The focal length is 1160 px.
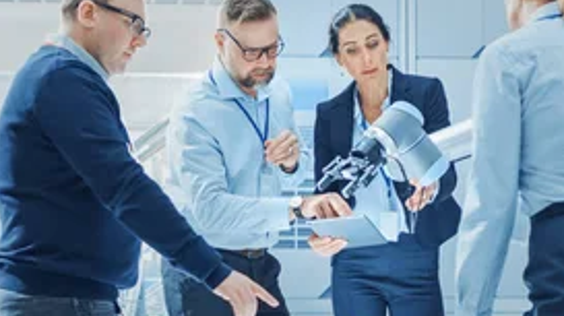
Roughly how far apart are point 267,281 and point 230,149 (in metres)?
0.34

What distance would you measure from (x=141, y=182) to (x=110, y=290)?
9.9 inches

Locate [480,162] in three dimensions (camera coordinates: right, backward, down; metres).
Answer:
(0.31, -1.81, 0.01)

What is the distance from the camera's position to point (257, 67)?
2.88 metres

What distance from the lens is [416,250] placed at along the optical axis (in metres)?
2.82

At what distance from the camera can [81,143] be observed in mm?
2077

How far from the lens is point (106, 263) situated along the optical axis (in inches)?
85.7

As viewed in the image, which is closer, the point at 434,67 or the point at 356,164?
the point at 356,164

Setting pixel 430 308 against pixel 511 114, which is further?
pixel 430 308

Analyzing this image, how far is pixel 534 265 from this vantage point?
70.1 inches

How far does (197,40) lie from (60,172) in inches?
266

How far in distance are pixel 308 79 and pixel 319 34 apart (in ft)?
0.59

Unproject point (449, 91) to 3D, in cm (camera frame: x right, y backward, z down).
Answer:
(66, -461, -26)

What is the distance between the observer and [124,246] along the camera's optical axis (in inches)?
87.9

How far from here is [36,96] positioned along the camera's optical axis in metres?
2.12

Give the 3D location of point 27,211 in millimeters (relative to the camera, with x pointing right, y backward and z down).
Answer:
(-465, -2137, 99)

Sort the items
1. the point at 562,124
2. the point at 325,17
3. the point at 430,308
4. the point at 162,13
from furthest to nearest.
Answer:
the point at 162,13 → the point at 325,17 → the point at 430,308 → the point at 562,124

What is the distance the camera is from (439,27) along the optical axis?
4.61 m

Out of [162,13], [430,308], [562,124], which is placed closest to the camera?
[562,124]

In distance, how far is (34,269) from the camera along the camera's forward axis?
6.94 feet

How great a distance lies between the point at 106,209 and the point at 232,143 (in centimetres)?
73

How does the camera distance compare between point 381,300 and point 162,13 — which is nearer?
point 381,300

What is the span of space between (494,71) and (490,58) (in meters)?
0.02
